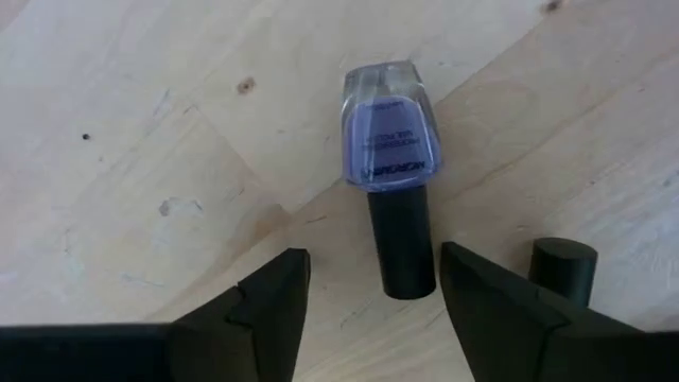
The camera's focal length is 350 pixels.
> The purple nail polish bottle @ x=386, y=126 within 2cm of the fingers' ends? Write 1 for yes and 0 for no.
0
